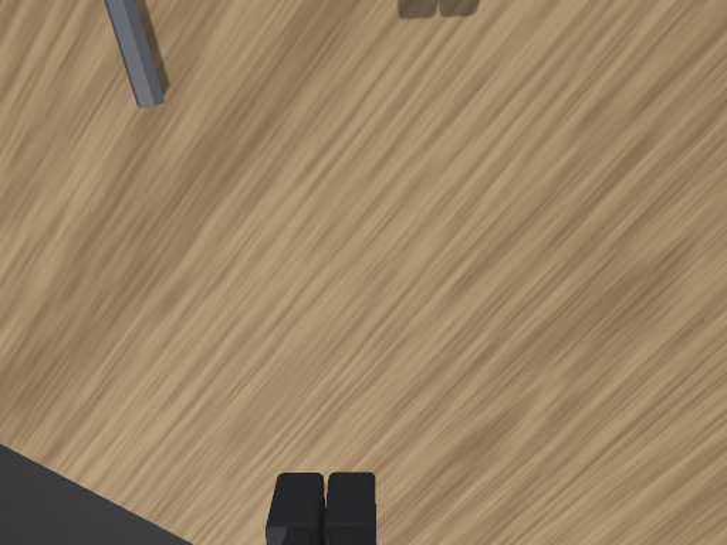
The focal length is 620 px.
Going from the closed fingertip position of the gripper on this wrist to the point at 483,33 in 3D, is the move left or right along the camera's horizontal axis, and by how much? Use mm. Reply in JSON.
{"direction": "right", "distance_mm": 41}

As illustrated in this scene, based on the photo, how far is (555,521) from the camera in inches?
9.67

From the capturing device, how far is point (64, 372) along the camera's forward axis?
214 mm

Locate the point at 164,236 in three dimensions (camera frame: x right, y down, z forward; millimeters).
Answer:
(-63, -11, 195)

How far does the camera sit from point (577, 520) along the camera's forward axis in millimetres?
245

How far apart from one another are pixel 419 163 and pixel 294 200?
4.0cm

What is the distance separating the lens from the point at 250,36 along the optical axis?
172 millimetres

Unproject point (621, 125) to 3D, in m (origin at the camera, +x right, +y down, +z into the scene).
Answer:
(0.077, -0.044, 0.184)

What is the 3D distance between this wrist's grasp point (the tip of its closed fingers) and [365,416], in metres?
0.10

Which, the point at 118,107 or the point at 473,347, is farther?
the point at 473,347

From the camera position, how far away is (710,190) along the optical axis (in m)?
0.19

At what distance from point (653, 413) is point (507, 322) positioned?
0.225 ft

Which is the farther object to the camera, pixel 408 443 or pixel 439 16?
pixel 408 443

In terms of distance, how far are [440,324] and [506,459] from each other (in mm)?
64

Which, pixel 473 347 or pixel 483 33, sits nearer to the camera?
pixel 483 33

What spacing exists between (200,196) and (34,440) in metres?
0.12

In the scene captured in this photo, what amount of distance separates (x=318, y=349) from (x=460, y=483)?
7.9 centimetres

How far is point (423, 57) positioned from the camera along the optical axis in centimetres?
17.6

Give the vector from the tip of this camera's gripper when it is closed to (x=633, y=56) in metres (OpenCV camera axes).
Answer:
(0.085, -0.110, 0.047)

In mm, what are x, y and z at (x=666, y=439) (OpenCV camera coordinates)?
(113, 62, 231)

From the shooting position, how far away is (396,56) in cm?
17.5

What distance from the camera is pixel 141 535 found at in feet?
4.67

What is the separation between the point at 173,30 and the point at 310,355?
11.0cm

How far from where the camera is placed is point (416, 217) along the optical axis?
7.65 inches
